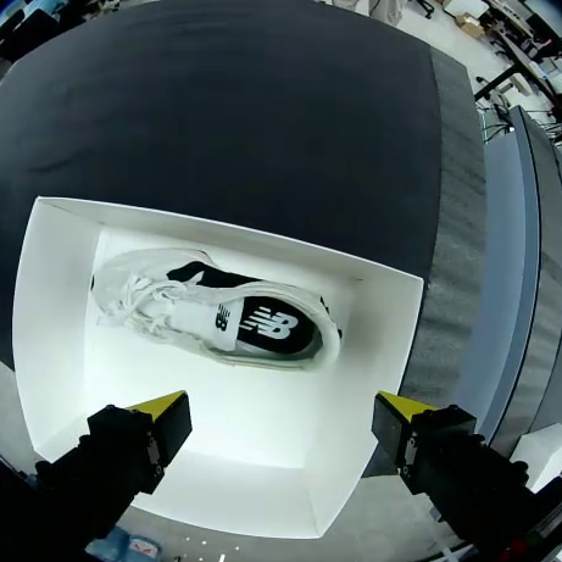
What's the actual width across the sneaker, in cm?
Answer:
8.3
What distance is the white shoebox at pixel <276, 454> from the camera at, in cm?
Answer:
33.1
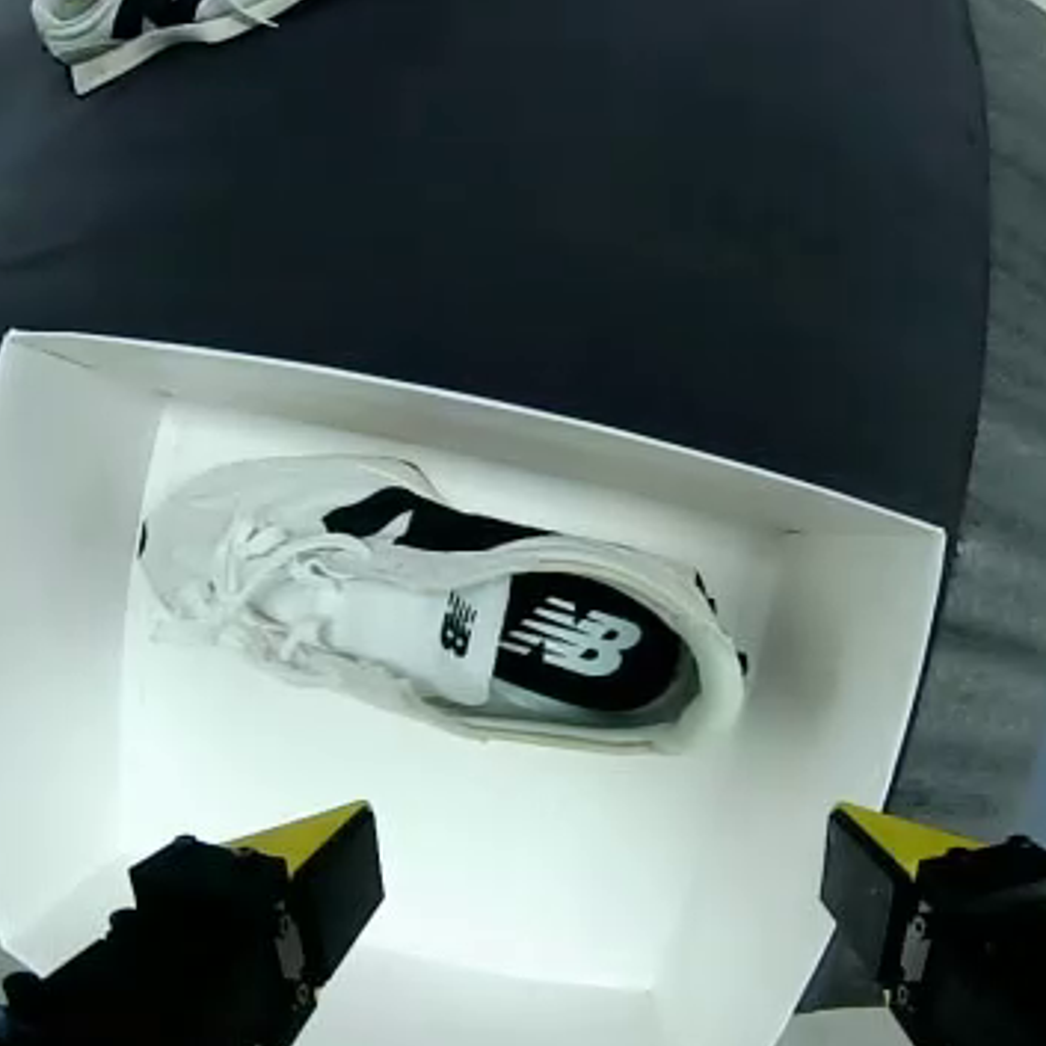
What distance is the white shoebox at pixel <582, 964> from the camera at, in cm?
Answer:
33.2
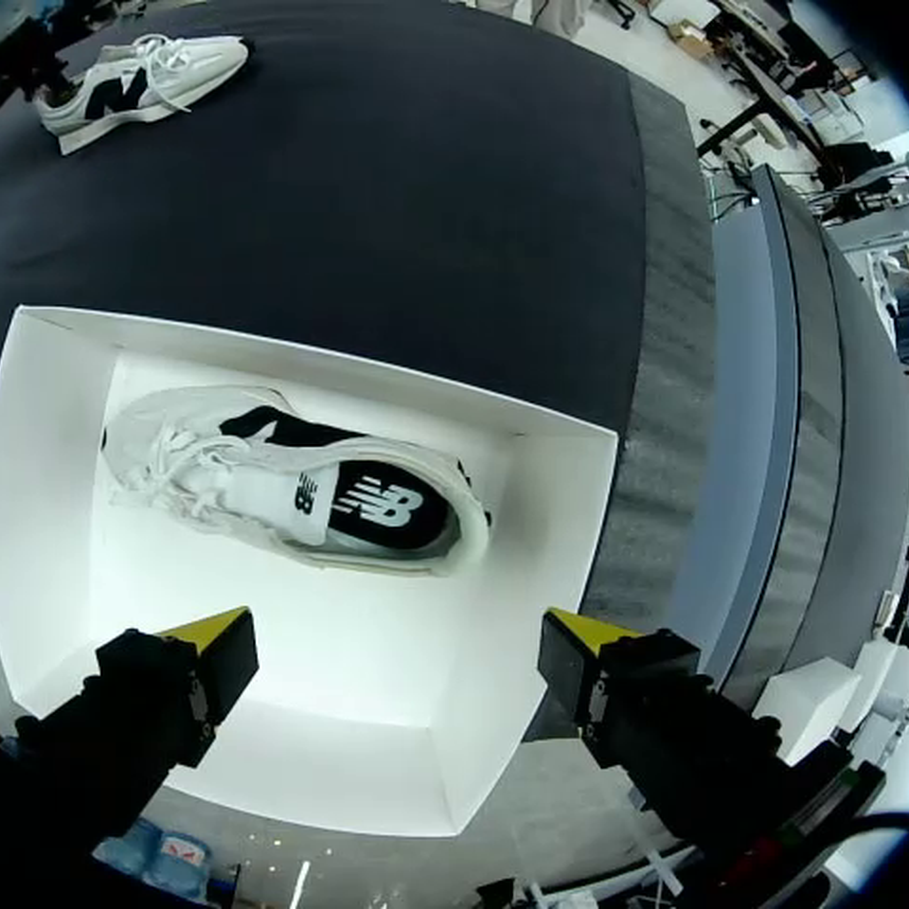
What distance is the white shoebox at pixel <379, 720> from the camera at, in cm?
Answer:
33.1
